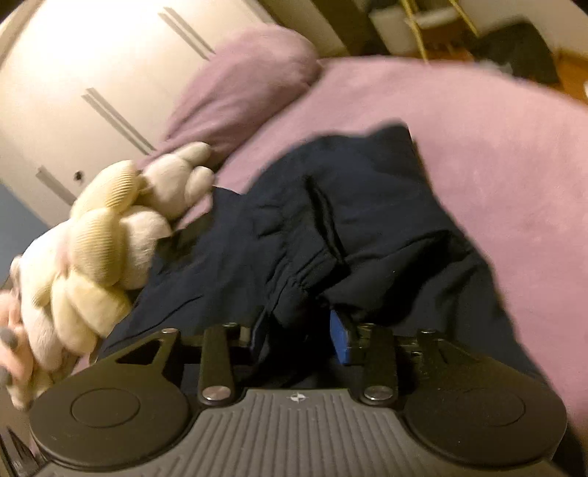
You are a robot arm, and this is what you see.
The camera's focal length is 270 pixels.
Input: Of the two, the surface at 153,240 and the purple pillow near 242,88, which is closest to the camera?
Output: the surface at 153,240
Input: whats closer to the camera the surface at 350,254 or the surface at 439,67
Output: the surface at 350,254
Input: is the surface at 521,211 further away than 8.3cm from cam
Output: yes
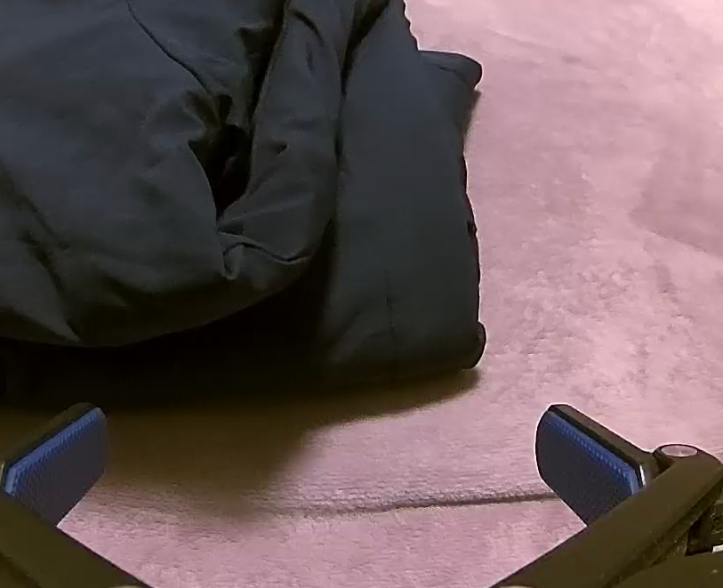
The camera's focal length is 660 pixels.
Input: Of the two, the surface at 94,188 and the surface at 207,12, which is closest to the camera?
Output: the surface at 94,188
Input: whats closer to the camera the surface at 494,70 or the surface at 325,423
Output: the surface at 325,423
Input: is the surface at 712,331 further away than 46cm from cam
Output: no
